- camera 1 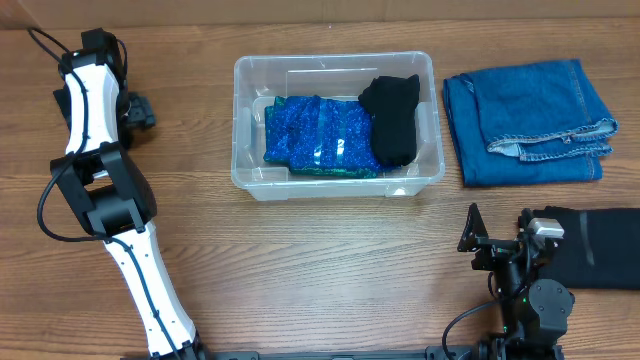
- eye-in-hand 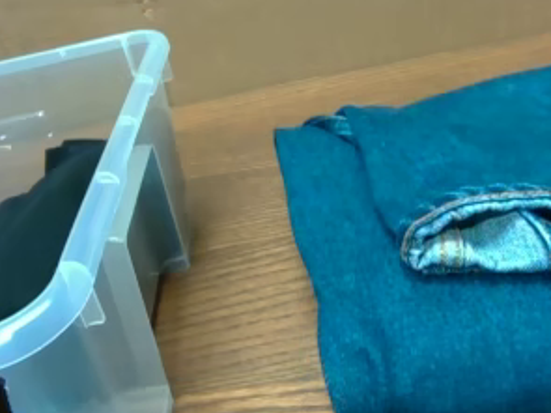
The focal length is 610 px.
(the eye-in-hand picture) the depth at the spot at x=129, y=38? ~0.391 meters
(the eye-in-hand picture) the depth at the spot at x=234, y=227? ~0.436 meters
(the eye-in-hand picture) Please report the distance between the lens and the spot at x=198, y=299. ~0.383 meters
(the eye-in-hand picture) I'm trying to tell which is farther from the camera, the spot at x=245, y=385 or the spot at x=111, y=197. the spot at x=245, y=385
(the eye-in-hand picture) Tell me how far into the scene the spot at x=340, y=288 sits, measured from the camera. ~0.291 meters
